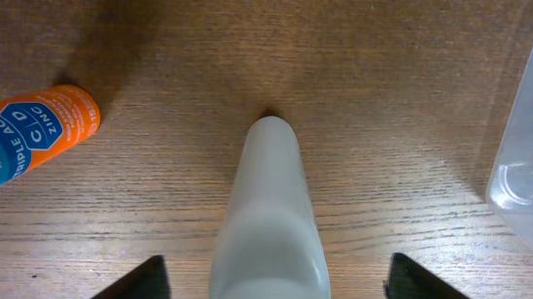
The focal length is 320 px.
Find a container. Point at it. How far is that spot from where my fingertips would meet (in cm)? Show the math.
Where the fingertips would meet: pixel (277, 271), depth ~ 9.5 cm
Container: pixel (28, 126), depth ~ 11.4 cm
Ahead = object depth - fingertip depth = 11.4 - 9.5 = 1.9 cm
Right of the fingertips ~ -9.1 cm
Down from the fingertips ~ -4.6 cm
Straight-line distance = sqrt(ahead**2 + right**2 + down**2) = sqrt(1.9**2 + (-9.1)**2 + (-4.6)**2) = 10.4 cm
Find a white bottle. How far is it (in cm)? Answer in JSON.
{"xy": [270, 281], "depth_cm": 7.3}
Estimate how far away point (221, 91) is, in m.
0.156
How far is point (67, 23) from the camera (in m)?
0.144
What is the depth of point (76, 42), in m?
0.146
